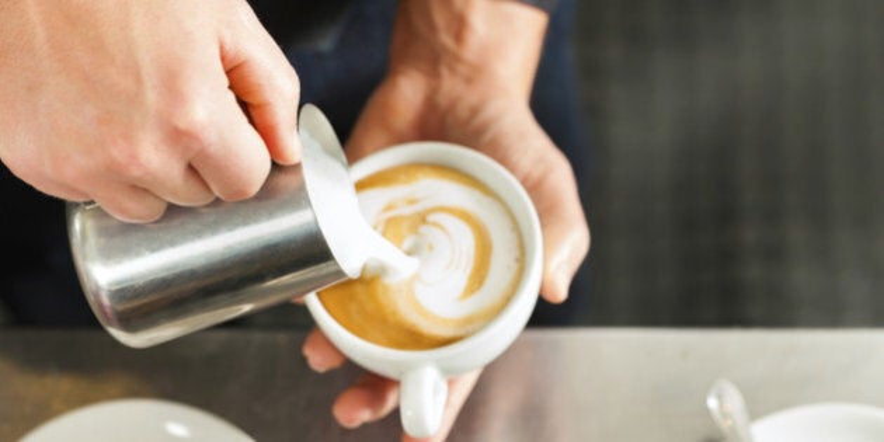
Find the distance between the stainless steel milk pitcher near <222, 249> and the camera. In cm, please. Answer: 57.5 cm.
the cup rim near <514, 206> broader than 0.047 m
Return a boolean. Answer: True
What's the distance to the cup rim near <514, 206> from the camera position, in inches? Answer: 26.0 in.
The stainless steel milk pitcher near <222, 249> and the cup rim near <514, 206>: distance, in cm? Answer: 14.0 cm.
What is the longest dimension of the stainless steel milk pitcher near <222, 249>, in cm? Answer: 10.4 cm.
